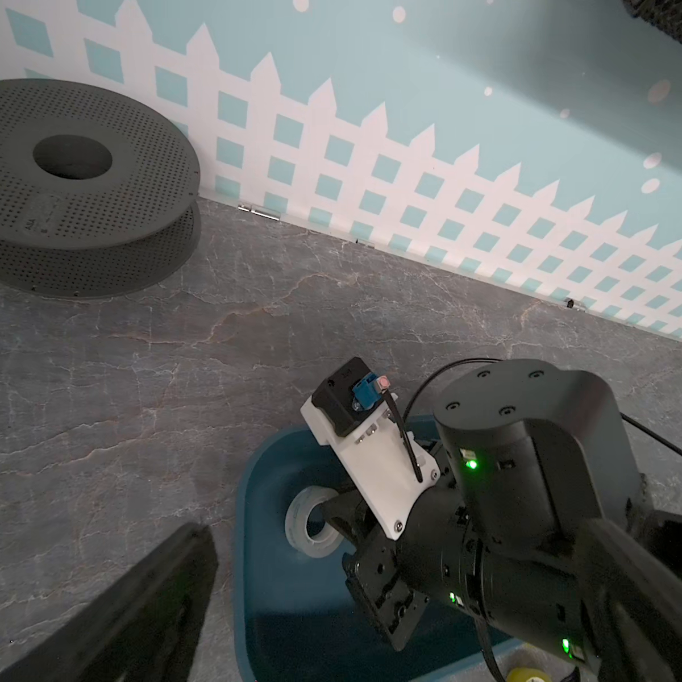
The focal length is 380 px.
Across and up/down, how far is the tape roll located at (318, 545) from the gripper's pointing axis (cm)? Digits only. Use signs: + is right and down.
(-5.6, 19.0)
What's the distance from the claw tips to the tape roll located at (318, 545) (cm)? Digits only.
23.9
